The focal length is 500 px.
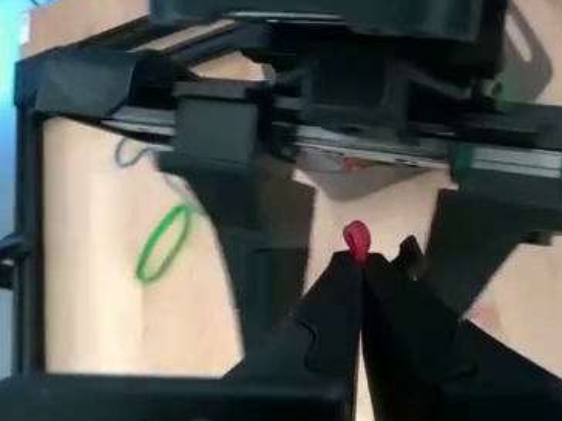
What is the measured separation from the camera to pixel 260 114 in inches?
5.22

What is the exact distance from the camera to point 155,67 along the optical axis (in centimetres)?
14.1

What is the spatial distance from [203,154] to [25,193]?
1.464 feet

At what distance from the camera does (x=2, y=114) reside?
1.846m

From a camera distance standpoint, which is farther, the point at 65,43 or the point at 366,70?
the point at 65,43

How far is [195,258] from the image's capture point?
1.469 ft

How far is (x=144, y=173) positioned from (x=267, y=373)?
0.457 m

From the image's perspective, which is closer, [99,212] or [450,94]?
[450,94]

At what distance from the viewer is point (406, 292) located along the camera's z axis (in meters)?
0.085

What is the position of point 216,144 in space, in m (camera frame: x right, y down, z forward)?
(-0.017, -0.017, 0.131)

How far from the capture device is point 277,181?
0.142 meters

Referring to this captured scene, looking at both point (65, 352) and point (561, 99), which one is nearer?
point (561, 99)

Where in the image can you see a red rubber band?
(354, 236)

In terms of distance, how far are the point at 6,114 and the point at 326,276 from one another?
204.6cm

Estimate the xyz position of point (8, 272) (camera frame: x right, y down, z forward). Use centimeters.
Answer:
(-26.2, 5.9, 49.1)

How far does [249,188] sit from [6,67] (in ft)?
7.067

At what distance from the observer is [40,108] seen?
14.5 centimetres

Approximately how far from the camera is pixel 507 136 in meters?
0.122
